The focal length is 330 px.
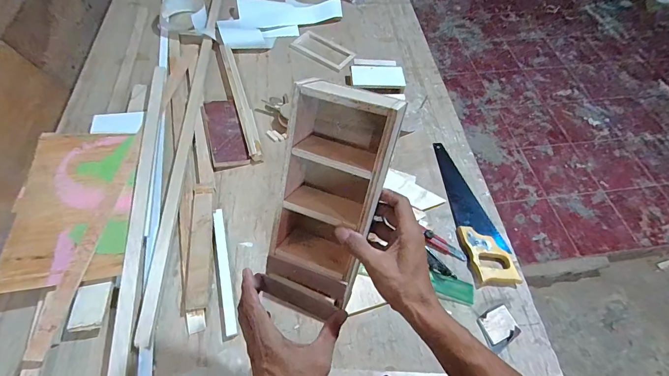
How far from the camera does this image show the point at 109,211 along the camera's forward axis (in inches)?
27.48

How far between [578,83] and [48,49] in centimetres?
305.0

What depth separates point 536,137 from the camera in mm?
1824

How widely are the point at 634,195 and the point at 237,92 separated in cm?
190.6

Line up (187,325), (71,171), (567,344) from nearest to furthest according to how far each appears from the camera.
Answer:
(187,325), (71,171), (567,344)

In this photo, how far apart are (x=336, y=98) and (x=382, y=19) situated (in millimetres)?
1122

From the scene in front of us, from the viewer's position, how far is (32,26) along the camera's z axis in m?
1.470

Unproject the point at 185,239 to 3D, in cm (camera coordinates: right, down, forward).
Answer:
(-33.3, 11.5, 73.8)

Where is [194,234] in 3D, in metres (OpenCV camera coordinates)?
(-0.308, 0.102, 0.727)

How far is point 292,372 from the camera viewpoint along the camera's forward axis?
0.347 meters

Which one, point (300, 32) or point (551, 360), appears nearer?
point (551, 360)

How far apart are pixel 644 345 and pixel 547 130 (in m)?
1.108

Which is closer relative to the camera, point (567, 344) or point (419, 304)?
point (419, 304)

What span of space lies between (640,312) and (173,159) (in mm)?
1887

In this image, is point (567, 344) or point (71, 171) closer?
point (71, 171)

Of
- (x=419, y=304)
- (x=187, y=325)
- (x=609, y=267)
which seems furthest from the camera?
(x=609, y=267)

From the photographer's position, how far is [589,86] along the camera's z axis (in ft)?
7.319

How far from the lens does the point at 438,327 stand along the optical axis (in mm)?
338

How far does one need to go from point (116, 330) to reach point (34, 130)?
1.209 metres

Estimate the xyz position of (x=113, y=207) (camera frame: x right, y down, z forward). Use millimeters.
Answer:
(-471, 41, 704)

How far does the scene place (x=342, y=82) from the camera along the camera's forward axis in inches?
43.14

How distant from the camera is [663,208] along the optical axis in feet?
5.130

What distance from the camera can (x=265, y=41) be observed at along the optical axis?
1.138m
